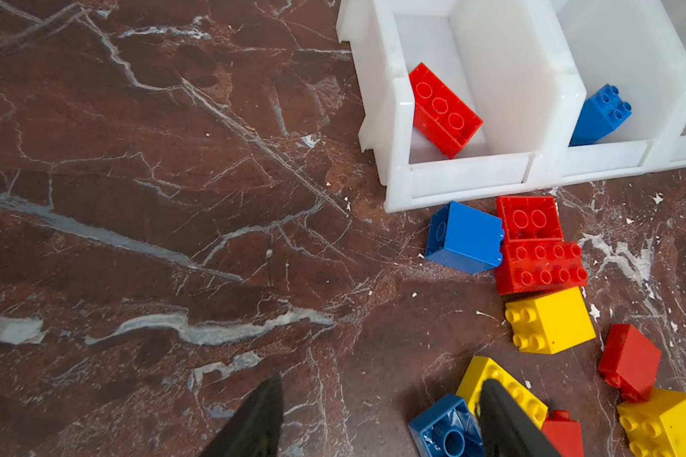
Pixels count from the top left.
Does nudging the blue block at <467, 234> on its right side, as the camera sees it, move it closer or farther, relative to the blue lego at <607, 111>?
farther
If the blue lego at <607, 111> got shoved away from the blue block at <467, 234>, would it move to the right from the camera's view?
yes
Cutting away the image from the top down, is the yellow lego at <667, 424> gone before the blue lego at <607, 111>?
no
